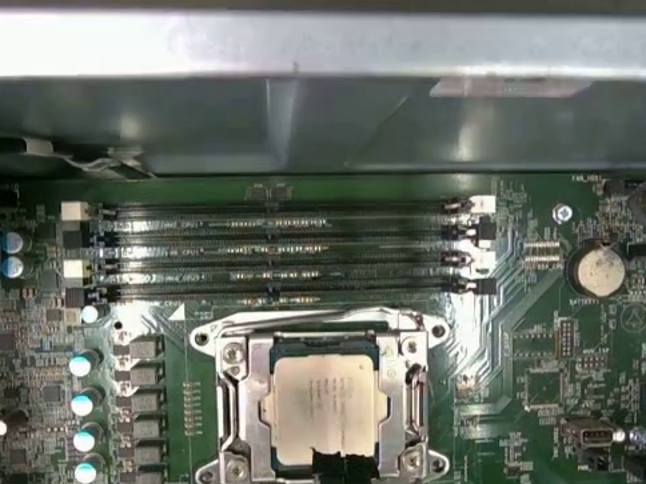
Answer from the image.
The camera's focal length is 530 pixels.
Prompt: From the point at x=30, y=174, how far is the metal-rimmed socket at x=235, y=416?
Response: roughly 12.0 centimetres

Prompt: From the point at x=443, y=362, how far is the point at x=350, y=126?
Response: roughly 11.9 centimetres

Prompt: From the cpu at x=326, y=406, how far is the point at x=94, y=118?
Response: roughly 13.2 centimetres

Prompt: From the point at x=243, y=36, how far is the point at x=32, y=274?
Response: roughly 17.9 centimetres

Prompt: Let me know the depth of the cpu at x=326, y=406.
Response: Looks like 20.3 centimetres.

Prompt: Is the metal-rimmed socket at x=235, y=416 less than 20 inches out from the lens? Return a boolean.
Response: True

